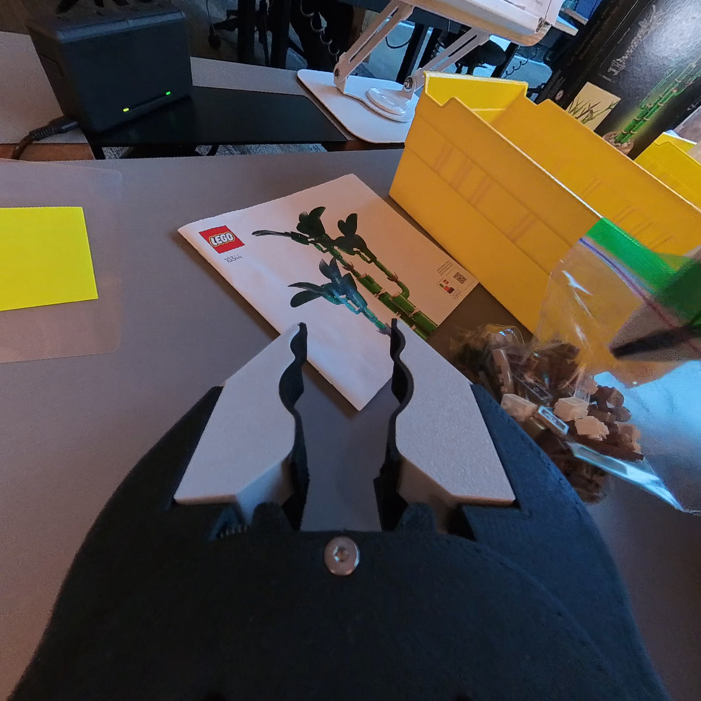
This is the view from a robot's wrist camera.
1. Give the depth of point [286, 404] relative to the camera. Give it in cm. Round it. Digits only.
9
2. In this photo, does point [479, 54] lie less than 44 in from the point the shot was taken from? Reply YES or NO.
NO.
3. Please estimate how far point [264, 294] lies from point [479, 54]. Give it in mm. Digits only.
3146
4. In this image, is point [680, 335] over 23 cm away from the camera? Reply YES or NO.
NO.
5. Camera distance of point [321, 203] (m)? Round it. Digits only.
0.28
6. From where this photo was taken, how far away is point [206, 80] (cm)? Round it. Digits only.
32
